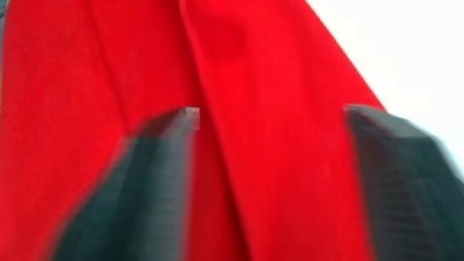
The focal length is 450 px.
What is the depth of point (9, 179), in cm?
17.2
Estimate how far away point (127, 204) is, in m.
0.066
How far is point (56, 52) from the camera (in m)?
0.224
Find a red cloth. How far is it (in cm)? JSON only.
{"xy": [150, 9], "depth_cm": 25.8}
